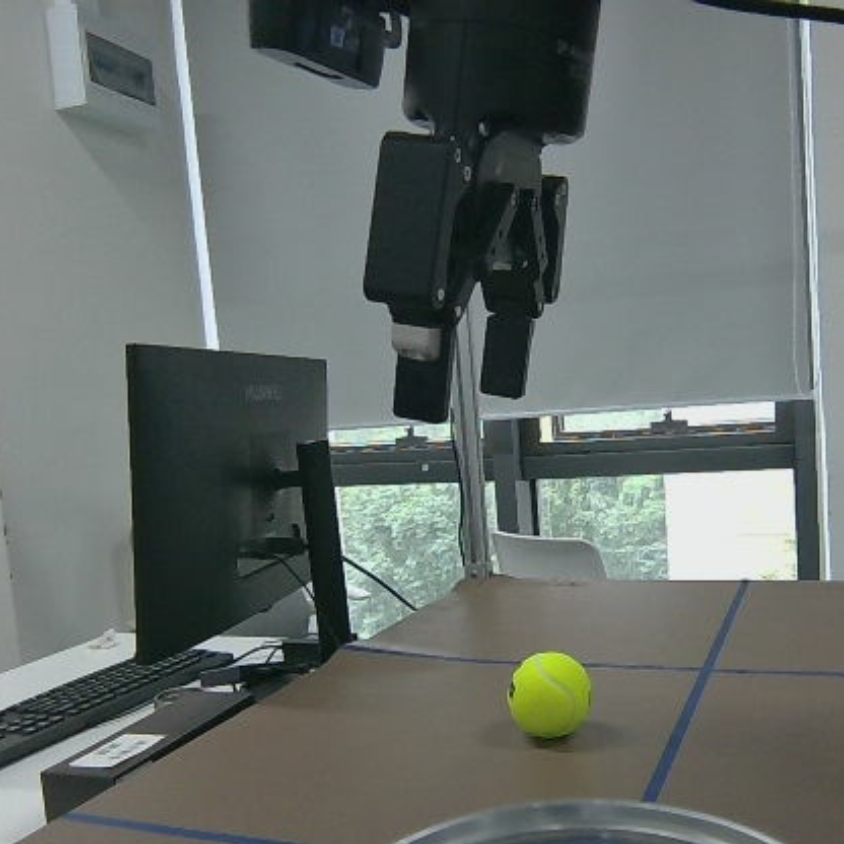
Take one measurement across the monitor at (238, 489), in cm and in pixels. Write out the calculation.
True size ≈ 31.2 cm
Edge pixels: (234, 354), (243, 622)
Apparent size = √((243 - 234)² + (622 - 354)²) = 268 px
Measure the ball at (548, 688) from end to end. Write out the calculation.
True size ≈ 6.6 cm
Edge pixels: (548, 652), (548, 737)
Apparent size = 737 - 652 = 85 px
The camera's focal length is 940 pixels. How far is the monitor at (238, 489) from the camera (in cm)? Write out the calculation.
Depth = focal length · true size / apparent size = 940 · 31.2 / 268 = 109.4 cm
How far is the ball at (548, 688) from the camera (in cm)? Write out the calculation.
Depth = focal length · true size / apparent size = 940 · 6.6 / 85 = 73.0 cm
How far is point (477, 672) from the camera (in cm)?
93.4
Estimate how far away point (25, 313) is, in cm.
212.9
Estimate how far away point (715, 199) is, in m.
2.35
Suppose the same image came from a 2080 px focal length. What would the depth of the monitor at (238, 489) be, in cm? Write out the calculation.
Depth = focal length · true size / apparent size = 2080 · 31.2 / 268 = 242.1 cm
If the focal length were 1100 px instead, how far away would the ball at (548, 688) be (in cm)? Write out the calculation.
Depth = focal length · true size / apparent size = 1100 · 6.6 / 85 = 85.4 cm
